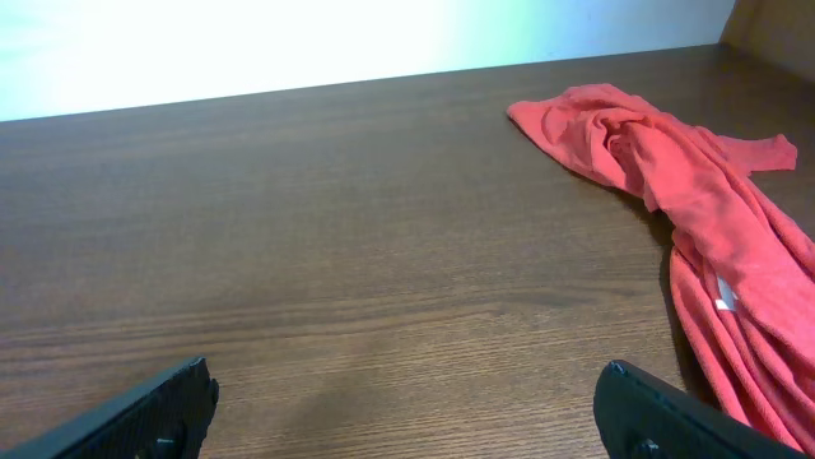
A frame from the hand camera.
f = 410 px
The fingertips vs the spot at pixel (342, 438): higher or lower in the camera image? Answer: higher
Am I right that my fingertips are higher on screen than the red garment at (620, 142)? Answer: no
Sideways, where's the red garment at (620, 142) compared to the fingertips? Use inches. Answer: right by 7.7
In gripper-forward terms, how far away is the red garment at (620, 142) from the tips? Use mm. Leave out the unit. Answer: 304
